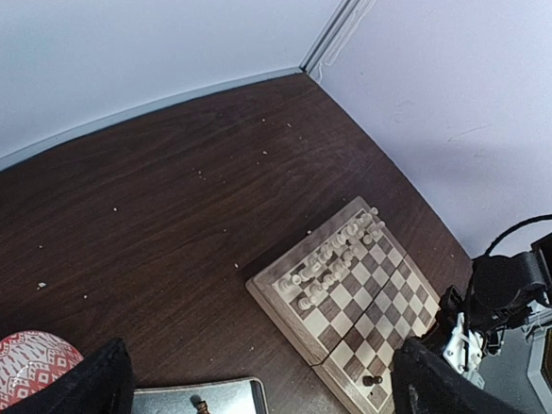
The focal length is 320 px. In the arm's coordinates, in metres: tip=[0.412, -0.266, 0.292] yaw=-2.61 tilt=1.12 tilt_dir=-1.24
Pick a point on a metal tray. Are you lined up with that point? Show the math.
Metal tray: at (238, 395)
Spot straight below the gripper: (166, 386)
Gap right in the image ≈ 0.085 m
Gap up in the image ≈ -0.003 m
Image right, in the arm's axes = (cos(yaw), sin(yaw)) = (cos(-2.61), sin(-2.61)) = (-0.862, -0.507)
Image up, in the arm's axes = (-sin(yaw), cos(yaw)) = (0.507, -0.862)
Move = gap right × image right + gap up × image up = 0.085 × (-0.862, -0.507) + (-0.003) × (0.507, -0.862) = (-0.075, -0.041) m
Target = tip + move = (0.412, -0.266) + (-0.075, -0.041) = (0.337, -0.307) m
Distance to move = √((-0.075)² + (-0.041)²) = 0.085 m
Lined up (within 0.02 m)? 0.085 ≥ 0.02, so no
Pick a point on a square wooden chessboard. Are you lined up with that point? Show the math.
Square wooden chessboard: at (347, 295)
Spot straight below the gripper: (166, 386)
Gap right in the image ≈ 0.240 m
Gap up in the image ≈ 0.138 m
Image right, in the arm's axes = (cos(yaw), sin(yaw)) = (cos(-2.61), sin(-2.61)) = (-0.862, -0.507)
Image up, in the arm's axes = (-sin(yaw), cos(yaw)) = (0.507, -0.862)
Move = gap right × image right + gap up × image up = 0.240 × (-0.862, -0.507) + 0.138 × (0.507, -0.862) = (-0.137, -0.241) m
Target = tip + move = (0.412, -0.266) + (-0.137, -0.241) = (0.275, -0.507) m
Distance to move = √((-0.137)² + (-0.241)²) = 0.277 m
Lined up (within 0.02 m)? 0.277 ≥ 0.02, so no
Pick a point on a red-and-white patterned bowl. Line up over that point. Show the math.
Red-and-white patterned bowl: at (28, 359)
Spot straight below the gripper: (166, 386)
Gap right in the image ≈ -0.151 m
Gap up in the image ≈ -0.005 m, after correcting for the viewing angle (in raw pixels, the point is above the landing spot)
Image right, in the arm's axes = (cos(yaw), sin(yaw)) = (cos(-2.61), sin(-2.61)) = (-0.862, -0.507)
Image up, in the arm's axes = (-sin(yaw), cos(yaw)) = (0.507, -0.862)
Move = gap right × image right + gap up × image up = -0.151 × (-0.862, -0.507) + (-0.005) × (0.507, -0.862) = (0.128, 0.081) m
Target = tip + move = (0.412, -0.266) + (0.128, 0.081) = (0.540, -0.185) m
Distance to move = √(0.128² + 0.081²) = 0.151 m
Lined up to begin with (within 0.02 m)? 0.151 ≥ 0.02, so no
